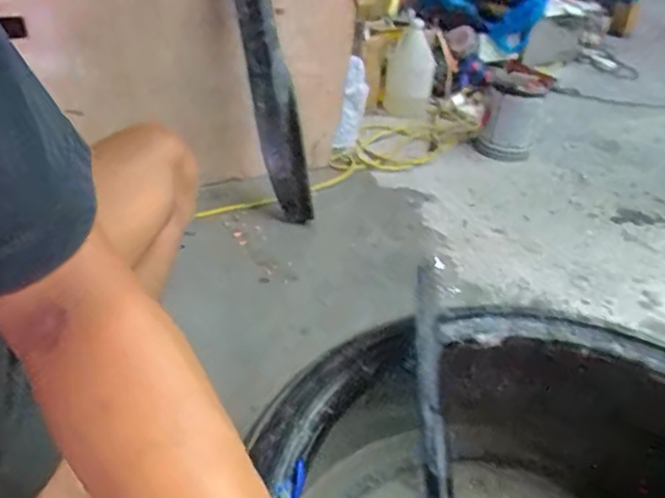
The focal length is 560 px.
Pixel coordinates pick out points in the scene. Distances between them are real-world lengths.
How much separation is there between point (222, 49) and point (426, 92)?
0.857 m

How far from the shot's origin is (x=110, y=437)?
0.257 m

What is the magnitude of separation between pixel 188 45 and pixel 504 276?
32.90 inches

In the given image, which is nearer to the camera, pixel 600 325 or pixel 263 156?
pixel 600 325

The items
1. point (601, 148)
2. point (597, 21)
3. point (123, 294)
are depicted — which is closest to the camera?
point (123, 294)

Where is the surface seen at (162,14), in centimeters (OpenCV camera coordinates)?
(-35.0, -48.2, 115.7)

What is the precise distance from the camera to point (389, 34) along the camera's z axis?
5.684ft

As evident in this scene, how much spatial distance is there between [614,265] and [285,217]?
76.2 centimetres

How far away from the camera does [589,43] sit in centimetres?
242.4

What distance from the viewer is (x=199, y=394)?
27.9cm

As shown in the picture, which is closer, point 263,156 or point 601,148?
point 263,156

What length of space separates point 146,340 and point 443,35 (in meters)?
1.910

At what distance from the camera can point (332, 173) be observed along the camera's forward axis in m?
1.500

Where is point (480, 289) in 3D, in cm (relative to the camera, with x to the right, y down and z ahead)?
(30.3, 8.4, 115.4)

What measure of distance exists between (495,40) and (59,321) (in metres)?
2.284

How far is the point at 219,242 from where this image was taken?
3.847ft

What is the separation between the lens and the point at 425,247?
1239mm

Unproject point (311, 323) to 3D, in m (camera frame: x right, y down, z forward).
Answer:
(-0.037, 0.128, 0.970)

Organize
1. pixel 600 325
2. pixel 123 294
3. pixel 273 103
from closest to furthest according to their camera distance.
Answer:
pixel 123 294 < pixel 600 325 < pixel 273 103

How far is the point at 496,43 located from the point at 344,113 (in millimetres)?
1056

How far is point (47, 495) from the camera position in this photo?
54.5cm

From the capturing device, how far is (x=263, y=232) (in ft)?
4.053
